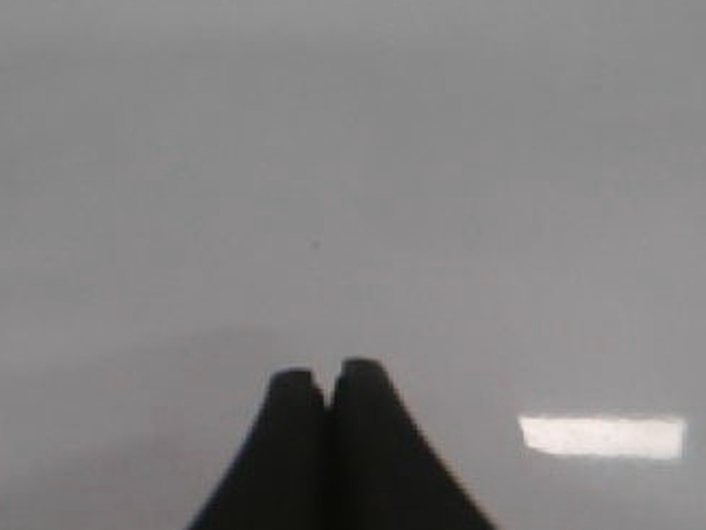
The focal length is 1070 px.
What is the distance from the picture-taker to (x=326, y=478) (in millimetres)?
93

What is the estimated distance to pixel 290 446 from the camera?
9.6 centimetres

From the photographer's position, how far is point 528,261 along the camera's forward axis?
0.579 feet

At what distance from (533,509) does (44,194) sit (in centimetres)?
9.7

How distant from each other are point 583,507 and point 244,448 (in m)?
0.103

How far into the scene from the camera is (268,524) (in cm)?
8.4

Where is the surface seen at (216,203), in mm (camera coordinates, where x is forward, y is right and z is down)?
(176, -23, -10)

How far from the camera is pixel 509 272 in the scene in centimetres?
17.7

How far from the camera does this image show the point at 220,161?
175 millimetres

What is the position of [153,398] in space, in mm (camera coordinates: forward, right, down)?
(181, -33, 22)

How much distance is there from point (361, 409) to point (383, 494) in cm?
1.6

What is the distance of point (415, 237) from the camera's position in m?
0.176

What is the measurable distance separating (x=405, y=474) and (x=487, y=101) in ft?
0.309

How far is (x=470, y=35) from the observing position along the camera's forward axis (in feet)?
0.564

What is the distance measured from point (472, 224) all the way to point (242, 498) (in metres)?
0.095

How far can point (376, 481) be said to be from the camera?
90 millimetres

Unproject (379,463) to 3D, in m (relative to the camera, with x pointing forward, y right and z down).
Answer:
(0.093, 0.002, 0.017)
